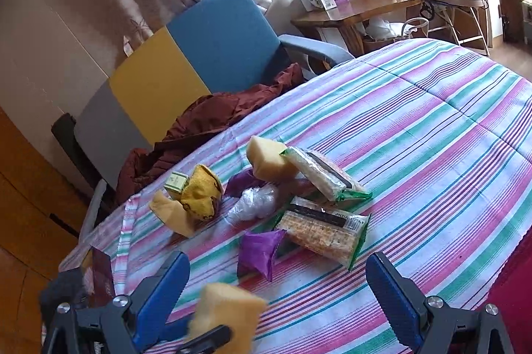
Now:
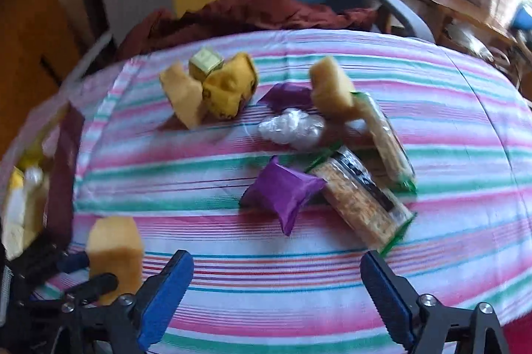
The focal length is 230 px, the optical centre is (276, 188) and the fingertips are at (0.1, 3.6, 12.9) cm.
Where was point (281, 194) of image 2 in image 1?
[257, 255]
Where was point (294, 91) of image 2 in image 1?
[242, 176]
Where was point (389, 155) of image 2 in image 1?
[323, 184]
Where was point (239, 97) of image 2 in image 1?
[210, 199]
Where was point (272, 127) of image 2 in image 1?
[236, 210]
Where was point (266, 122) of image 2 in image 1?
[232, 208]
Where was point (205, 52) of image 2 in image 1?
[173, 176]
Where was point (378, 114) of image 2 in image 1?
[304, 158]
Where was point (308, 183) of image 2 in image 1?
[273, 238]
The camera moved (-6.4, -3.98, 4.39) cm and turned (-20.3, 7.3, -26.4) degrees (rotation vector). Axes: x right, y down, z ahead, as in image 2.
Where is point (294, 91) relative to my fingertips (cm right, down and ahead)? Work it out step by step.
In image 1: (242, 176)
Lens distortion: small
Without the rotation = (242, 176) rotated by (20.3, -7.3, 26.4) degrees = (237, 67)
Shift in x = 237 − 294 = -57 px
Pixels from centre = 237 − 276 = -39 px
Depth = (focal length × move right − pixels from centre × move ahead) ÷ shift = (230 × (-6.4) − (-39) × 4.39) ÷ (-57) = (-1472 − (-171.21)) ÷ (-57) = -1300.79 ÷ (-57) = 22.8 cm
Right of the camera ≈ 1.8 cm
Down from the camera ≈ -10.3 cm
From the fingertips = (right, down, depth) − fingertips = (1.8, -10.3, 22.8) − (0.1, 3.6, 12.9) = (1.7, -13.9, 9.9) cm
Between the fingers? no
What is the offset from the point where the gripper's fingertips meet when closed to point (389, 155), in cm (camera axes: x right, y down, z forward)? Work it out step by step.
In image 1: (323, 184)
Lens distortion: too large to triangulate
Estimated depth ≈ 18.2 cm
Right of the camera ≈ 9.9 cm
Down from the camera ≈ -2.8 cm
From the fingertips = (right, down, depth) − fingertips = (9.9, -2.8, 18.2) − (0.1, 3.6, 12.9) = (9.8, -6.4, 5.3) cm
Between the fingers? no
